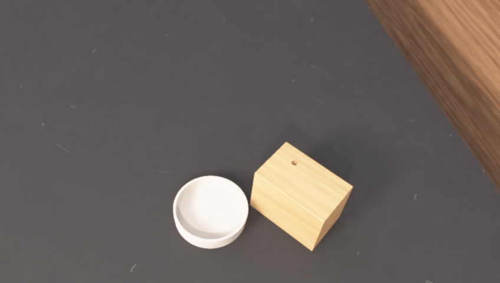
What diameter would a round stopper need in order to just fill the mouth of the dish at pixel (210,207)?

88 mm

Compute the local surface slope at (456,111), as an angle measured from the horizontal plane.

90°

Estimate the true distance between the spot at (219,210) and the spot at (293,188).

112 mm

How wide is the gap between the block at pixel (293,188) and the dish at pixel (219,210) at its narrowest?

7 mm

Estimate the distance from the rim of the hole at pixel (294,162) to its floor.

6 mm

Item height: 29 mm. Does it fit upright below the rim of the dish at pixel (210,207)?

No

